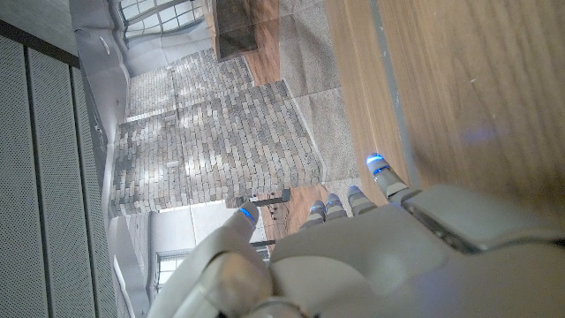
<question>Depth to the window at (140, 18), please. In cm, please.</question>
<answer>64.2 centimeters.</answer>
